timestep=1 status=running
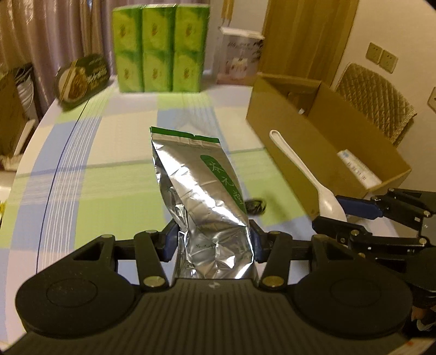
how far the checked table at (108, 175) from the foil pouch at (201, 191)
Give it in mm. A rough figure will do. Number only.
284
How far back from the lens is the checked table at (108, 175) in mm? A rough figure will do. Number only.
338
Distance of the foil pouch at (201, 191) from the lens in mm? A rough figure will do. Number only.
124
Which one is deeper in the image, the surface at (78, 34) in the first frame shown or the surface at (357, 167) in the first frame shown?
surface at (78, 34) in the first frame shown
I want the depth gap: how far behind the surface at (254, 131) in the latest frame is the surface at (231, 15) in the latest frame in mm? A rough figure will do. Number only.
346
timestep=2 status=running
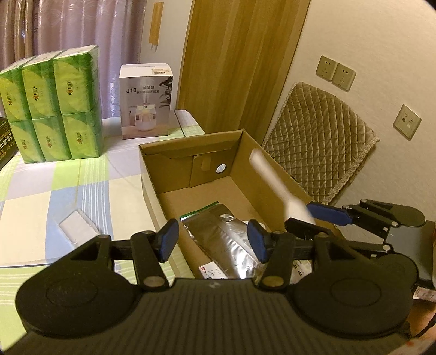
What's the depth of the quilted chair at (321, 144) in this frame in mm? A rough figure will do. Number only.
695
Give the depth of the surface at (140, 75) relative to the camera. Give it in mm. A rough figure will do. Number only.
421
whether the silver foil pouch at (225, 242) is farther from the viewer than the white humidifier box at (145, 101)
no
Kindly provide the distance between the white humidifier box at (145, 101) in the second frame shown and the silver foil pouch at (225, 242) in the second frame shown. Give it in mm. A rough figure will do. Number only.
386
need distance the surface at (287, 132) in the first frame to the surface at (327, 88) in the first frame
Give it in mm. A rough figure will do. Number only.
248
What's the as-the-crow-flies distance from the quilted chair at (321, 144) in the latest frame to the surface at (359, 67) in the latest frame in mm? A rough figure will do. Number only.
342
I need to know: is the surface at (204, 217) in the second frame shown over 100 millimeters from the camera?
yes
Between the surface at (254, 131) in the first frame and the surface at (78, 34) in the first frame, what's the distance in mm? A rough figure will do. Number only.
1429
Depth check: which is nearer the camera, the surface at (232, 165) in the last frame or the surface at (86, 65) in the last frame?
surface at (86, 65) in the last frame
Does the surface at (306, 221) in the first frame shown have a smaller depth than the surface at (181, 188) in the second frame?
yes
